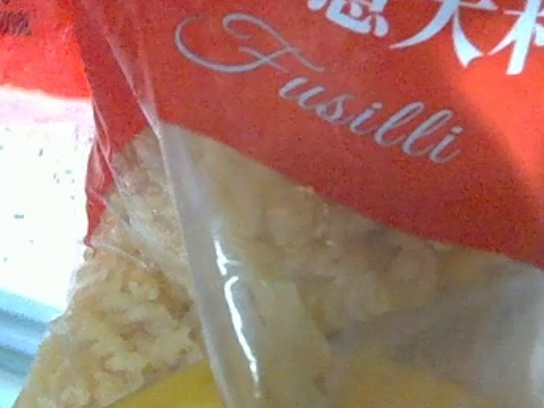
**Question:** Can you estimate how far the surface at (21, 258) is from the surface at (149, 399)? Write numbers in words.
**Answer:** Eighteen centimetres

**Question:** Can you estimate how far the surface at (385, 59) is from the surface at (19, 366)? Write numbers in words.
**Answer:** Nineteen centimetres

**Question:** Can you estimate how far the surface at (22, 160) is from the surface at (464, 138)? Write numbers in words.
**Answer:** Sixteen centimetres

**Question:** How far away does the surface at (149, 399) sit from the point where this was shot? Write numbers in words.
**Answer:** Eight centimetres

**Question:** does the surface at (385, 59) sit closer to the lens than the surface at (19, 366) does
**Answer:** Yes

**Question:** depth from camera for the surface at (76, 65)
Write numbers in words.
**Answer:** Sixteen centimetres

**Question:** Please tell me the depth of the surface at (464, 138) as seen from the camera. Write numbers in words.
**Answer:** Twelve centimetres

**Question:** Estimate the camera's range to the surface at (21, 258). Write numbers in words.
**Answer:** Twenty-four centimetres

